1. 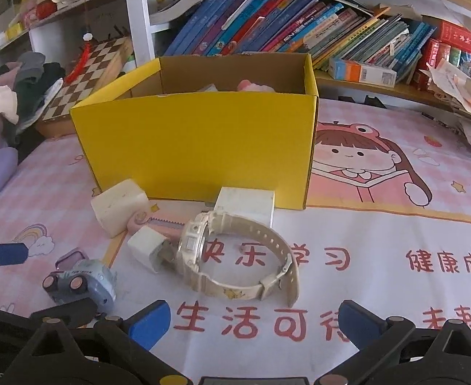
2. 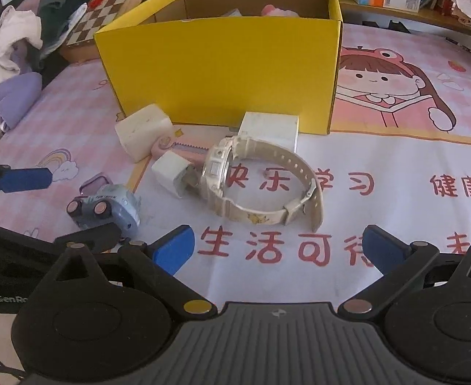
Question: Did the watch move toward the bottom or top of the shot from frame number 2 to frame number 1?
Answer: Bottom

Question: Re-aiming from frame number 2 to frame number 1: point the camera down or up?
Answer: Up

